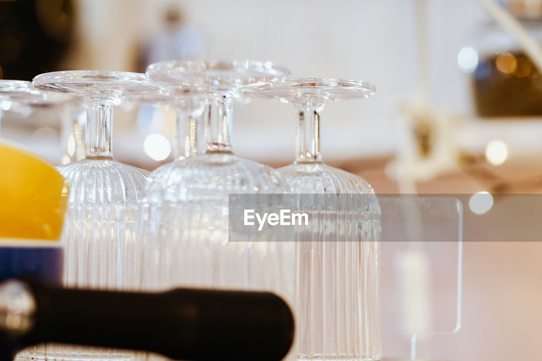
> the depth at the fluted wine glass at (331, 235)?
About 63.0 centimeters from the camera.
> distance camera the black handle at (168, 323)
Depth: 50.2 centimeters.
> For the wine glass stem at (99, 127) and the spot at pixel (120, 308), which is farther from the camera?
The wine glass stem at (99, 127) is more distant.
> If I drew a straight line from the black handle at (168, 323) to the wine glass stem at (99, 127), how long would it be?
That's roughly 18.0 centimeters.
